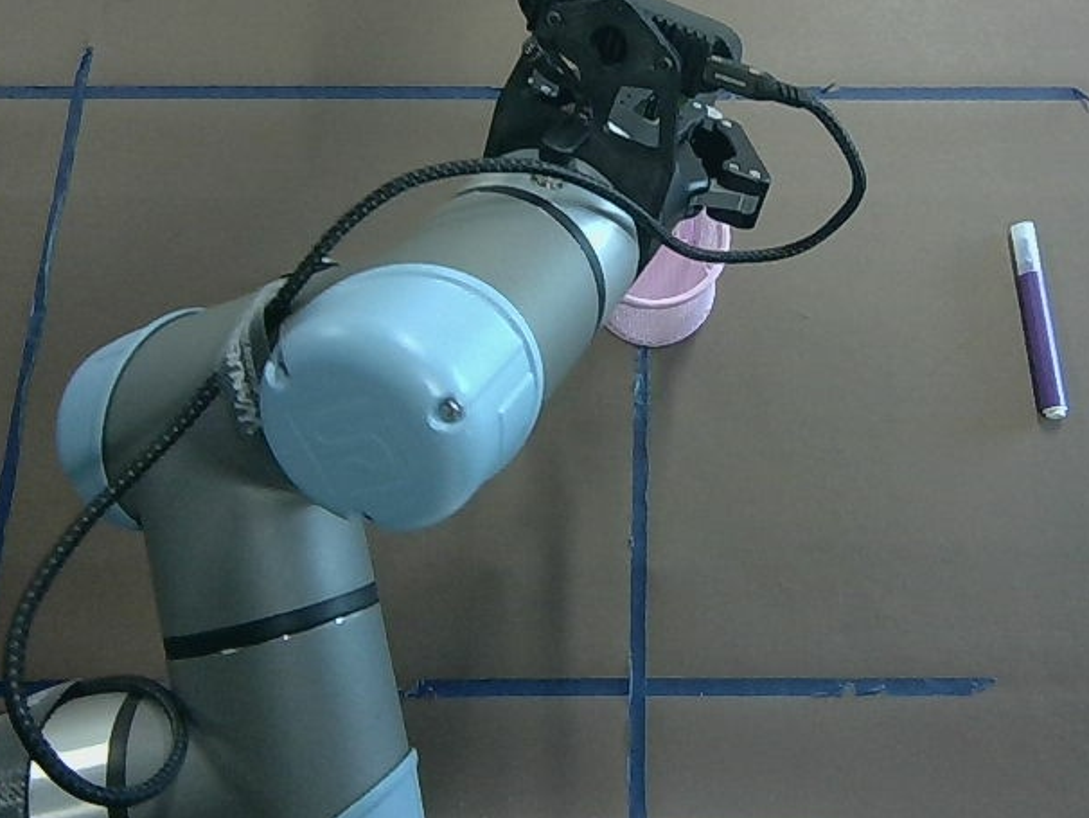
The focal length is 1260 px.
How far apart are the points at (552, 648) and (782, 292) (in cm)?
27.2
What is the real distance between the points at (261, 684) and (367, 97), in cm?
54.3
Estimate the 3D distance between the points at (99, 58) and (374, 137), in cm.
20.8
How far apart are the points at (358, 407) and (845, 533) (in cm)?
48.5
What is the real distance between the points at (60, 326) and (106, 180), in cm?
10.6
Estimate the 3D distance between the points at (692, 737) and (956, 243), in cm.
36.3
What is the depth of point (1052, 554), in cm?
78.7
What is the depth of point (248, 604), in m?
0.42
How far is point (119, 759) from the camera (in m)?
0.42
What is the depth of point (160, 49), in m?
0.90
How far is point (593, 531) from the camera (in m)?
0.79
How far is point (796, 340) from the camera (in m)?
0.83
